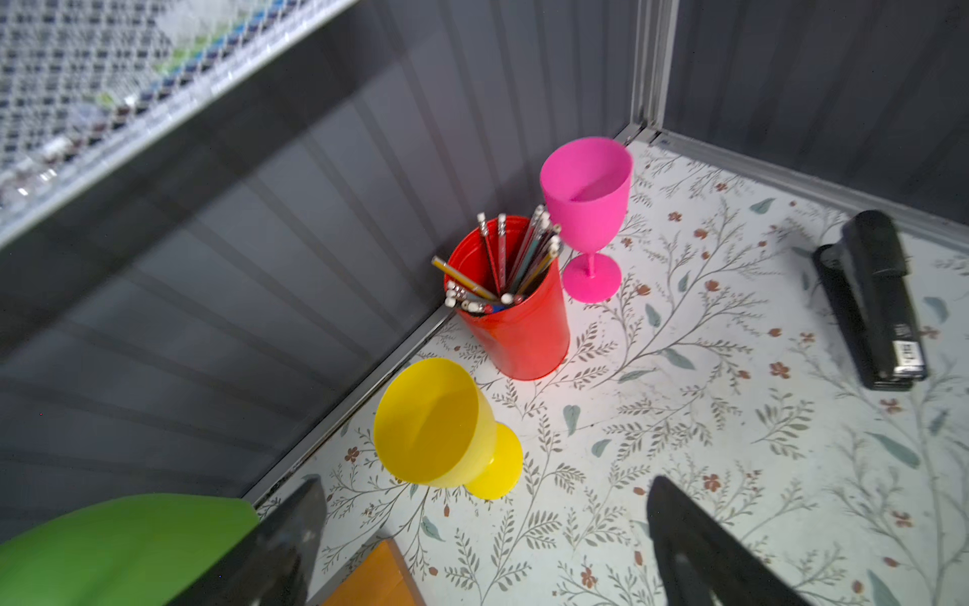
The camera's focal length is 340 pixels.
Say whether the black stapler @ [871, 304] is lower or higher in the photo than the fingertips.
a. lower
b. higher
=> b
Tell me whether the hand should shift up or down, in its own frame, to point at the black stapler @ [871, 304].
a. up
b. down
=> b
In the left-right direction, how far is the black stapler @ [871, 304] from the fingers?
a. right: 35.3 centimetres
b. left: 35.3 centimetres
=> a
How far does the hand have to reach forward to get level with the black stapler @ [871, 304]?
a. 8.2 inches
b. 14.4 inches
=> a
